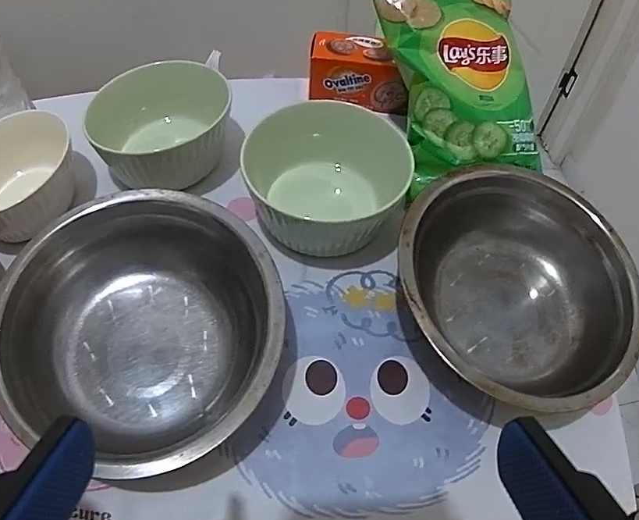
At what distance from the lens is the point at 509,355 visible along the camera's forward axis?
313 mm

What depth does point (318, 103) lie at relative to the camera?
347 millimetres

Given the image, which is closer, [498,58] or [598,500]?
[598,500]

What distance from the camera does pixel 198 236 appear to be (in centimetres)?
30.6

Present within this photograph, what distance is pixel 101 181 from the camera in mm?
374

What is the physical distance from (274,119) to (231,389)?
7.51 inches

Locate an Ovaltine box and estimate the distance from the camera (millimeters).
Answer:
(353,68), 397 millimeters

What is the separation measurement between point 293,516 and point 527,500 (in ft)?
0.643

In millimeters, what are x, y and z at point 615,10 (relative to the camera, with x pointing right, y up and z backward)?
(814, 686, -995)

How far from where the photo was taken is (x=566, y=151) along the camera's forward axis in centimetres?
138.9

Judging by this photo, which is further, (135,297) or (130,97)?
(130,97)

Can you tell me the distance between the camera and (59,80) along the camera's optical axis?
101.3 centimetres

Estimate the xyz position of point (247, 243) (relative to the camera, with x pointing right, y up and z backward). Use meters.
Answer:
(-0.043, 0.010, -0.286)

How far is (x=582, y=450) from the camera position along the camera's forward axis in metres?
0.276

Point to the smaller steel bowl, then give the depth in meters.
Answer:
(524, 286), 0.344 meters

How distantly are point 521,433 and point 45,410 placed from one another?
0.261 m

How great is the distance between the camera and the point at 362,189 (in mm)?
376

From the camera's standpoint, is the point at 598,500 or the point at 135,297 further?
the point at 135,297

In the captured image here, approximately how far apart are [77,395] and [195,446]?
109mm
